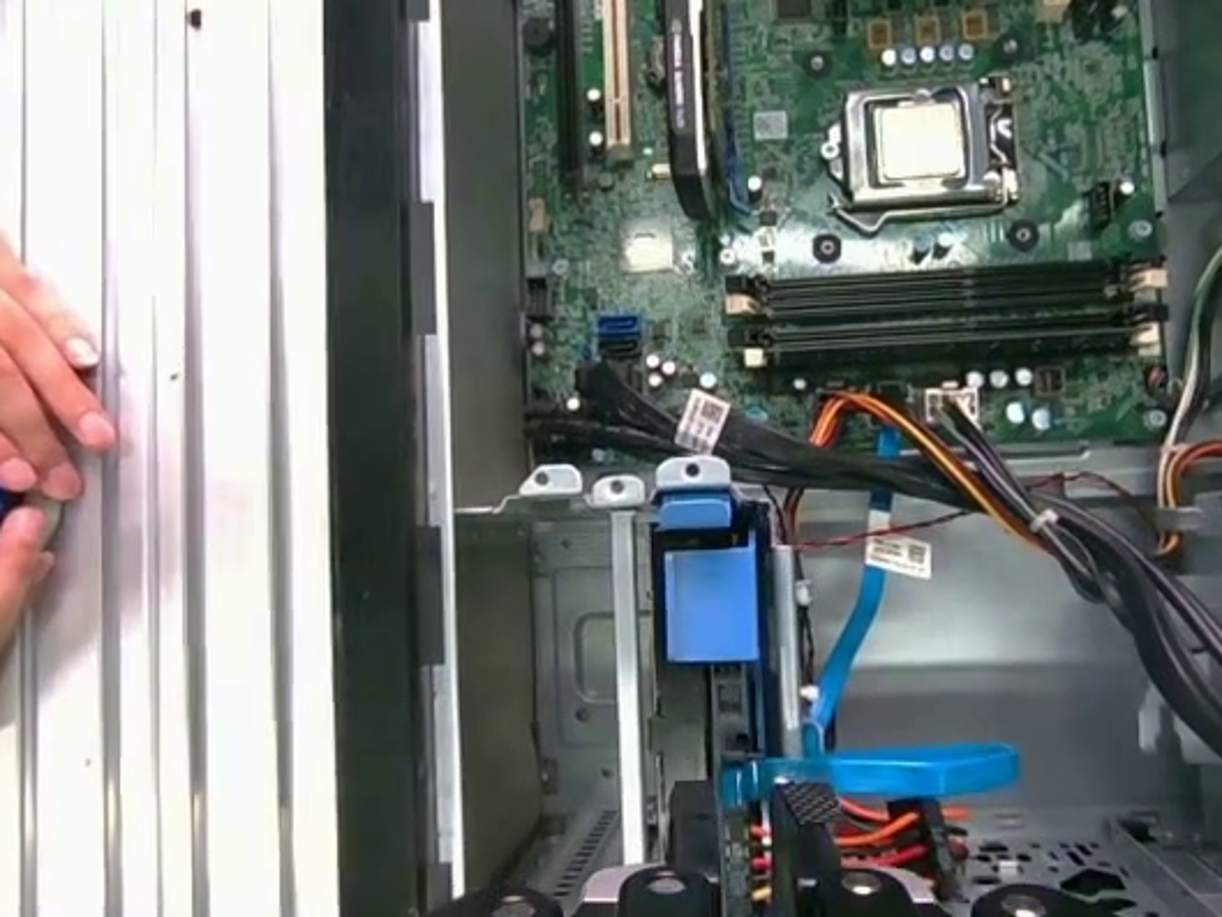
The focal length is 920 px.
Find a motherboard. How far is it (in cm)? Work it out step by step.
Pixel: (839, 144)
Edge pixels: (525, 175), (1158, 175)
Size in pixels = 1158 - 525 = 633 px
Physical size ~ 24.9 cm
Distance = focal length * physical size / size in pixels = 920 * 24.9 / 633 = 36.2 cm
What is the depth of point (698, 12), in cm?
29.8
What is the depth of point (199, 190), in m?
0.410
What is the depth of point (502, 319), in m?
0.337
